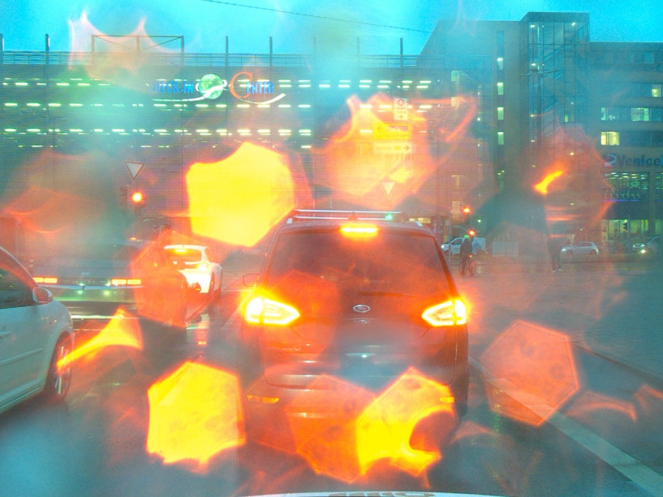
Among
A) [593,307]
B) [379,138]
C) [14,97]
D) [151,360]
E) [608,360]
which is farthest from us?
[14,97]

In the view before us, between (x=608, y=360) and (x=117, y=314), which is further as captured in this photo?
(x=117, y=314)

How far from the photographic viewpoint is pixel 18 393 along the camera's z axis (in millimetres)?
5443

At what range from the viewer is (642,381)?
25.7ft

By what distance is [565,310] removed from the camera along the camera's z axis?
45.1 feet

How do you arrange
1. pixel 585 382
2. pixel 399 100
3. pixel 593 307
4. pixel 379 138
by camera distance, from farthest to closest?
pixel 399 100 → pixel 379 138 → pixel 593 307 → pixel 585 382

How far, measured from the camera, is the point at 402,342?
467cm

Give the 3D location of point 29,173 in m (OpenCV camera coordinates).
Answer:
(-35.91, -8.54, 80.49)

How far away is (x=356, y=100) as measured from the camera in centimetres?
2692

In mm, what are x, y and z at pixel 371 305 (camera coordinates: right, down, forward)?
(283, 381, 4716)

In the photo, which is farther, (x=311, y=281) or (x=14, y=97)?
(x=14, y=97)

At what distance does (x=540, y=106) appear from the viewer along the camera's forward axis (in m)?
44.7

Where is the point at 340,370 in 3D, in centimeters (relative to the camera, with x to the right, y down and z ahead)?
(7, 80, 463)

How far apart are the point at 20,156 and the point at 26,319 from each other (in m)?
83.3

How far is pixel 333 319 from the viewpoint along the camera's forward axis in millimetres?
4679

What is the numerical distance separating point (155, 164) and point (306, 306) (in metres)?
22.4

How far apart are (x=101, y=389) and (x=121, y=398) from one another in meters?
0.32

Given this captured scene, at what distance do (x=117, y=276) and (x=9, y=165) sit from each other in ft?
262

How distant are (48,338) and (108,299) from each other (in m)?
3.69

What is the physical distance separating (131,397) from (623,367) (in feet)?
22.3

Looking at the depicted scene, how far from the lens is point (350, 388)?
4.58 meters

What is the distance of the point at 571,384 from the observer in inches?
300

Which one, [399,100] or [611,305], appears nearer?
[611,305]
